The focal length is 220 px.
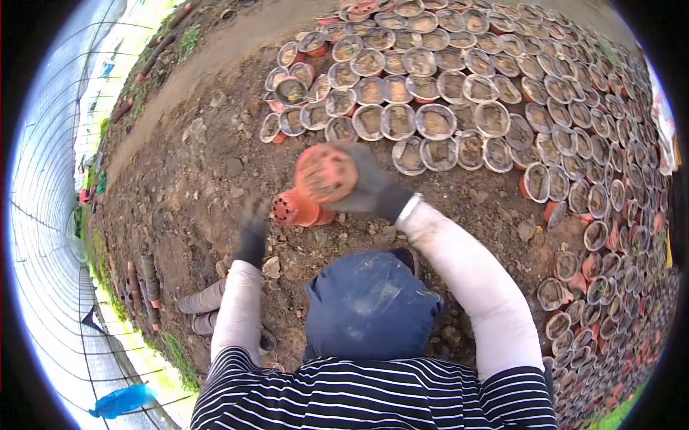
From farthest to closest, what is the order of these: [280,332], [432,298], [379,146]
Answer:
[280,332]
[379,146]
[432,298]

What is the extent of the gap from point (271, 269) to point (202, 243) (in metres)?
0.434

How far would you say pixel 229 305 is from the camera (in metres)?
0.326

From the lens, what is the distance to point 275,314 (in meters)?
0.794

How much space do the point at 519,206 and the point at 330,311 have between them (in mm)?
570

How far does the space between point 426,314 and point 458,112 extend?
0.511 metres

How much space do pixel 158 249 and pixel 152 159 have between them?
623mm

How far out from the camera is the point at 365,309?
0.654ft

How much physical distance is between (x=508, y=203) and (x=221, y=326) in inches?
28.35

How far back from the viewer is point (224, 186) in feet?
2.553

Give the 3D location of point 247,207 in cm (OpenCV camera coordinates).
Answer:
(-21.9, -2.9, 44.6)

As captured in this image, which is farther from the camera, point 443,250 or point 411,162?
point 411,162

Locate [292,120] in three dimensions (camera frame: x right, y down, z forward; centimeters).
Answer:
(-17.5, -31.4, 62.4)

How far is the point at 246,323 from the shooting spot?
0.329 metres

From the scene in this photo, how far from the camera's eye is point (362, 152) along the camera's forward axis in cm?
30.9

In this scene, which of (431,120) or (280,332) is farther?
(280,332)

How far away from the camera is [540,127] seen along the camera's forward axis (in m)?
0.390

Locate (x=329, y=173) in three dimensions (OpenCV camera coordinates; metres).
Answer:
(-0.023, -0.057, 0.260)

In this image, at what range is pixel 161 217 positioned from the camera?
95.0 centimetres

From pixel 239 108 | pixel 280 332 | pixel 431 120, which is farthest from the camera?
pixel 280 332

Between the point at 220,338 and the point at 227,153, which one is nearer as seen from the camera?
the point at 220,338

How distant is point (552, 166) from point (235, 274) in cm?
80.4

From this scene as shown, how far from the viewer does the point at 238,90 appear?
70.1 cm
